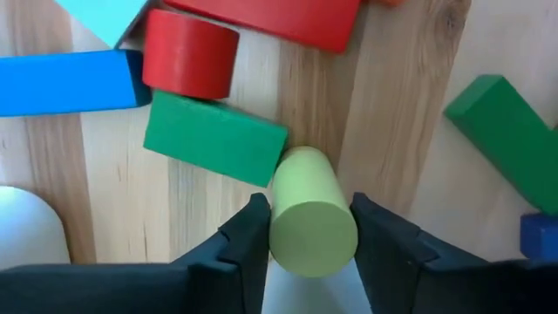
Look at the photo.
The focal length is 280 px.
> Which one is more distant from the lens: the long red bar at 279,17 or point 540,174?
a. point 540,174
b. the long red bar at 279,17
a
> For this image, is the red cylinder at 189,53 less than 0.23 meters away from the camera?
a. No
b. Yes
b
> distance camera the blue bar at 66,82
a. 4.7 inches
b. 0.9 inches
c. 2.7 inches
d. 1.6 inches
a
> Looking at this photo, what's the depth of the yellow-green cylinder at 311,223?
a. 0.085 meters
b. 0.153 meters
a
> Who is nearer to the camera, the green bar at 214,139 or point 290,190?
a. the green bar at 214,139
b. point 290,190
b
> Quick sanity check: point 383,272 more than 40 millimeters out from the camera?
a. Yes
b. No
a
